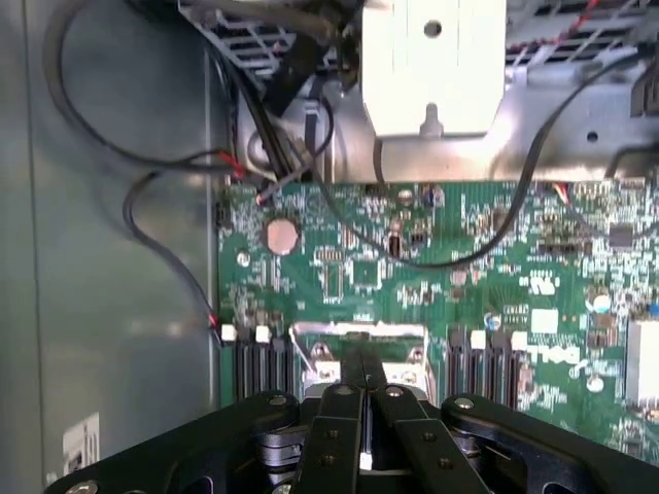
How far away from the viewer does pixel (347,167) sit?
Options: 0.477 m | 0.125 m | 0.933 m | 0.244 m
0.244 m
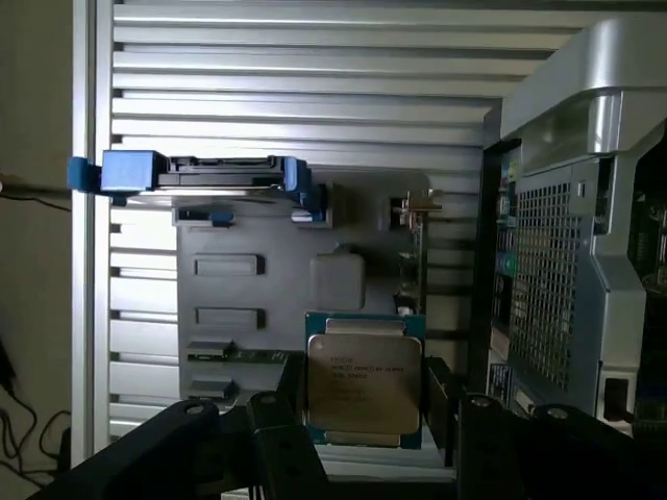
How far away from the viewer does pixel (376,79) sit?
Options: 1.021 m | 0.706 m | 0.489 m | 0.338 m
0.338 m
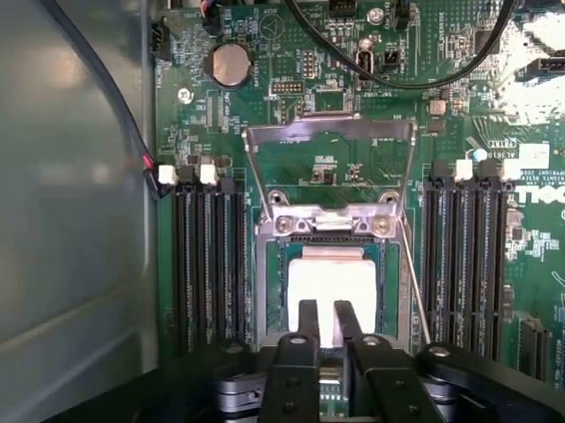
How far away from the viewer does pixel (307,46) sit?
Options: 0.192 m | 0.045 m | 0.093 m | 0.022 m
0.192 m
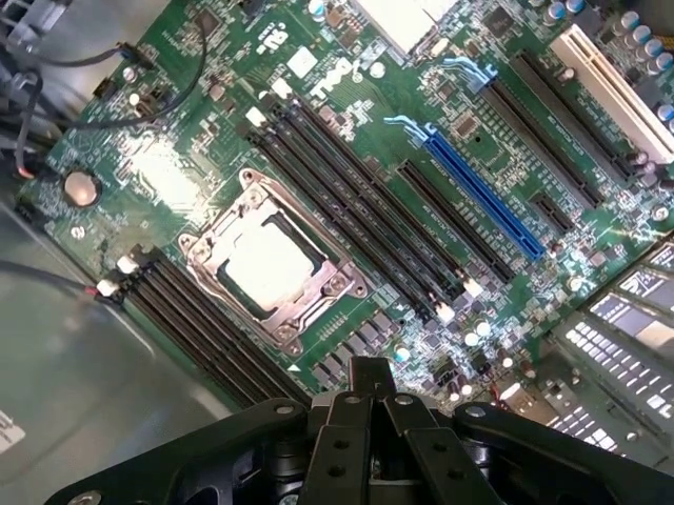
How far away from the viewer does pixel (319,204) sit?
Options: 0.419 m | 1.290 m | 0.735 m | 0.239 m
0.239 m
